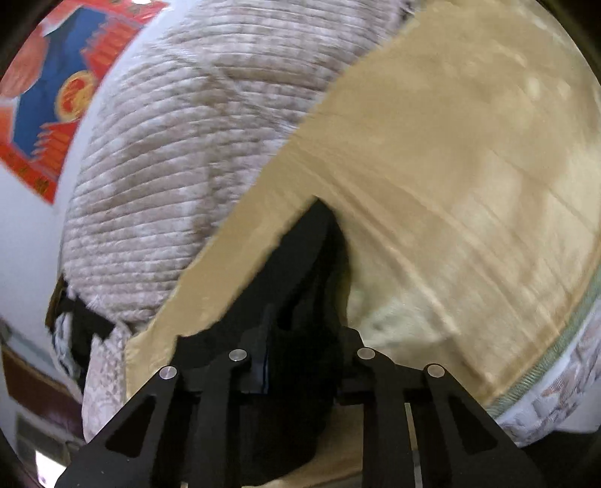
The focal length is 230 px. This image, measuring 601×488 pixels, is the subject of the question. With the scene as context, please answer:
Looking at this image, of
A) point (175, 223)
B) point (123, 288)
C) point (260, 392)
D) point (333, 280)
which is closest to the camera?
point (260, 392)

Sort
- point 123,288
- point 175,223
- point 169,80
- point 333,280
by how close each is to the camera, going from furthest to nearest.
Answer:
point 123,288 > point 175,223 > point 169,80 > point 333,280

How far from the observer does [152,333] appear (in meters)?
0.51

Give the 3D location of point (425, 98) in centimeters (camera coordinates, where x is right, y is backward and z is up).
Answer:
(12.0, -15.8, 14.5)

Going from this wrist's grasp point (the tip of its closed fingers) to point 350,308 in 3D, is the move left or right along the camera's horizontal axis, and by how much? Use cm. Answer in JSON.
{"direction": "right", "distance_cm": 3.1}

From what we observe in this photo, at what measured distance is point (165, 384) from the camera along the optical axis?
58 mm

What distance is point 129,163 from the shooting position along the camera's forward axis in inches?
15.54

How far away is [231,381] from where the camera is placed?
6.5cm

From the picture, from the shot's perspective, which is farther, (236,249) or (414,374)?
(236,249)

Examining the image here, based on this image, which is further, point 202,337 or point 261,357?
point 202,337

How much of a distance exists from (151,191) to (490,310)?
1.972 feet

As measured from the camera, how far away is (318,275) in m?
0.15

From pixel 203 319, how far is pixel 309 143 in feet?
0.98

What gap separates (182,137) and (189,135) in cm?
1.6

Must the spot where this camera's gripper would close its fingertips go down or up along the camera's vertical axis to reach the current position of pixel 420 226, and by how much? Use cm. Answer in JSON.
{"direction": "up", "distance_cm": 5.1}

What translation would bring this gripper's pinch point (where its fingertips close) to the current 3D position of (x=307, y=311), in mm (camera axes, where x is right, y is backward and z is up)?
(4, -1, 2)

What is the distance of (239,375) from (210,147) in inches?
18.64

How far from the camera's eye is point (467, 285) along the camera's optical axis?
8.6cm

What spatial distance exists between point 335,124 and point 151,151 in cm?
38.7

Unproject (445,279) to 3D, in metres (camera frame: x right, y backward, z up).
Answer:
(0.072, -0.096, -0.014)

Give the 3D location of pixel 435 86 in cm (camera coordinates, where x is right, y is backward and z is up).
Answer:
(13.3, -15.2, 16.1)

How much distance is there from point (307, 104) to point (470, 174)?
44.9cm

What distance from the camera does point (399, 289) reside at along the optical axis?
0.381ft

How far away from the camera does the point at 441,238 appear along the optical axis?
0.343 ft

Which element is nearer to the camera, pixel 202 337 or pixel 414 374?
pixel 414 374

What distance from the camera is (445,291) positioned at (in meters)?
0.10

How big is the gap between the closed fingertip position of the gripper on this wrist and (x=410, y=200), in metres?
0.10
